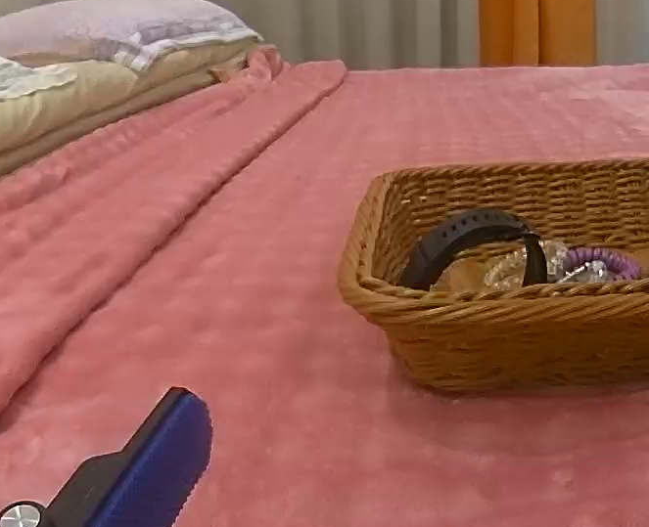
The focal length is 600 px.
Find the distance between the spot at x=583, y=137 and the camera.
1) 664 millimeters
2) 455 millimeters
1)
What's the length of the vector from the spot at x=181, y=150 to the spot at x=37, y=148?
1) 181 millimeters
2) 276 millimeters
1)
How far does the camera sit from the spot at x=388, y=36?
1) 2931 millimeters
2) 1958 millimeters
2)
Find the difference in distance from the camera, the spot at x=48, y=32 versus the spot at x=181, y=150.
1) 66 millimeters
2) 139 millimeters
3) 31 millimeters
4) 296 millimeters
2)
How far is the spot at x=255, y=143 from where the picture was taken?
1) 720 millimeters
2) 421 millimeters
1)
Depth estimate for the spot at x=347, y=171, please.
1) 1025 millimeters
2) 613 millimeters
2)
Can you tell how far the spot at x=37, y=148 is from the camera?
1) 1453 millimeters
2) 630 millimeters
3) 957 millimeters
4) 415 millimeters
2)
